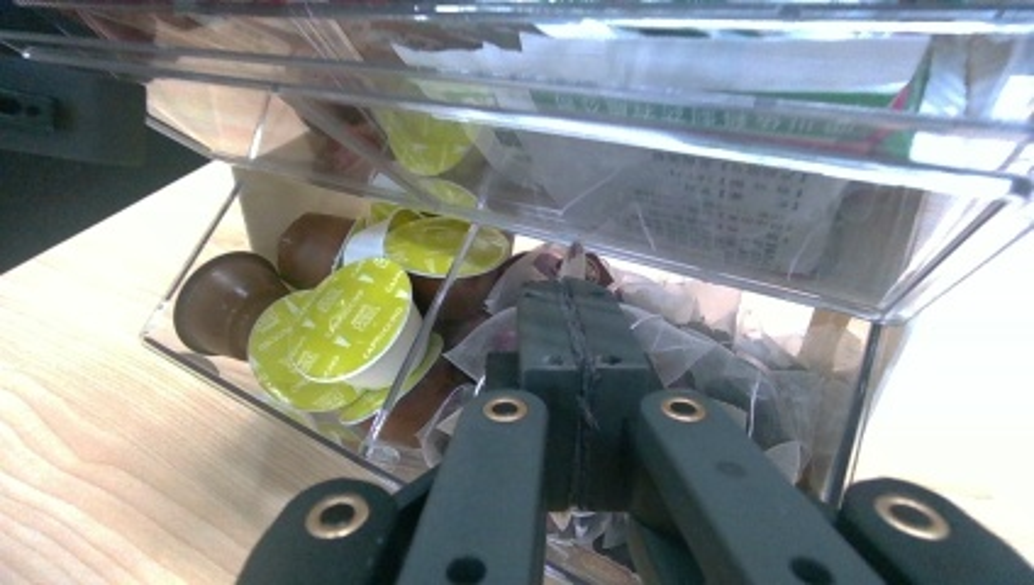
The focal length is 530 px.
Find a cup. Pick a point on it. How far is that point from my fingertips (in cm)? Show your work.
Where the fingertips would meet: at (557, 332), depth ≈ 11.2 cm
Cup: at (230, 286), depth ≈ 23.3 cm
Forward = object depth − fingertip depth = 23.3 − 11.2 = 12.1 cm
Right of the fingertips ≈ -13.4 cm
Down from the fingertips ≈ -1.1 cm
Distance = √(forward² + right² + down²) = √(12.1² + (-13.4)² + (-1.1)²) = 18.1 cm
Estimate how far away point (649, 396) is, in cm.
7.5
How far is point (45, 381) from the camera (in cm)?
32.6
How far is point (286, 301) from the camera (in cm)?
22.2
